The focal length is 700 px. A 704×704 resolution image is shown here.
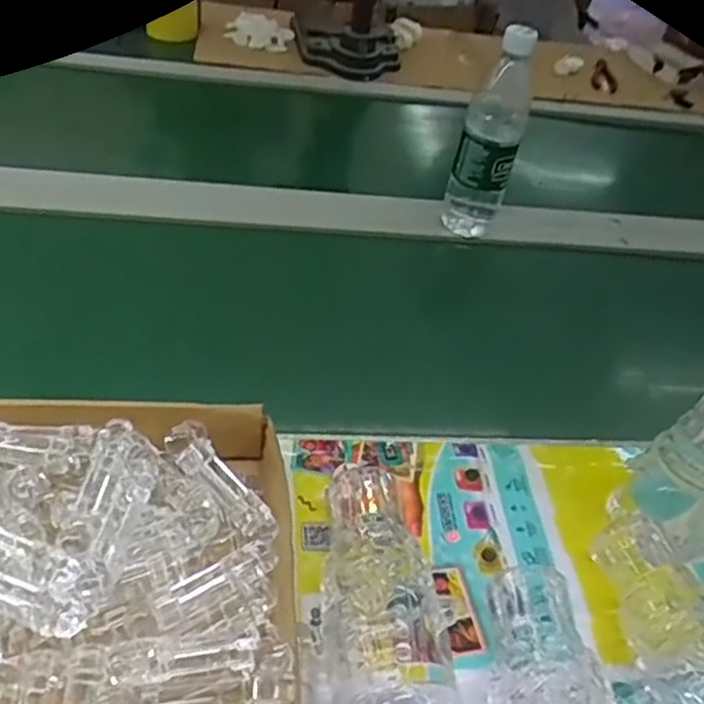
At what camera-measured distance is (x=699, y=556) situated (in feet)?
1.786

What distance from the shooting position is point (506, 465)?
22.61 inches

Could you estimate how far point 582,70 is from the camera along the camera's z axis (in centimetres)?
125.1

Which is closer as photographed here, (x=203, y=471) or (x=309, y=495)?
(x=203, y=471)

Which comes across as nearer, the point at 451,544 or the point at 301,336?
the point at 451,544

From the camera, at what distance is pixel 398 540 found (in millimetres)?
456

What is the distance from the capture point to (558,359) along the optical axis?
1.258m

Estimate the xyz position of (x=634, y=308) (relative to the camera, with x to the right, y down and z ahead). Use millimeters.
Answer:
(440, -68, 1098)

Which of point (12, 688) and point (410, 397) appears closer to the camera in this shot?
point (12, 688)

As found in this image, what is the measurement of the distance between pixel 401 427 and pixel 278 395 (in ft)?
0.799

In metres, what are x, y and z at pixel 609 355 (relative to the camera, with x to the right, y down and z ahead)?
(0.440, 0.007, 1.207)

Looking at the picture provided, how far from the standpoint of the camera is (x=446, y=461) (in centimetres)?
56.7

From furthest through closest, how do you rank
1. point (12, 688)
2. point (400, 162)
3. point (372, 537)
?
point (400, 162) → point (372, 537) → point (12, 688)

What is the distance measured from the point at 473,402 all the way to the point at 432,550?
886 mm

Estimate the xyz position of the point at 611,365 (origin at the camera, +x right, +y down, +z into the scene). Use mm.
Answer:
(448, 24, 1219)

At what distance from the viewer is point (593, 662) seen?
0.421 meters

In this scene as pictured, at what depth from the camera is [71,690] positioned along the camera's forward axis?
37.7cm

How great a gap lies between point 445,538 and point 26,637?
0.927ft

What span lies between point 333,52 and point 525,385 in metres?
0.673

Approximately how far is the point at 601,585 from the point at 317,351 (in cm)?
86.3

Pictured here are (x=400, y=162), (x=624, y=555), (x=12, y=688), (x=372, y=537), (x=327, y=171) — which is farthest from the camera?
(x=327, y=171)

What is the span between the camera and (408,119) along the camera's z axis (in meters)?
1.150

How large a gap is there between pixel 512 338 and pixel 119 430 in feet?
2.870
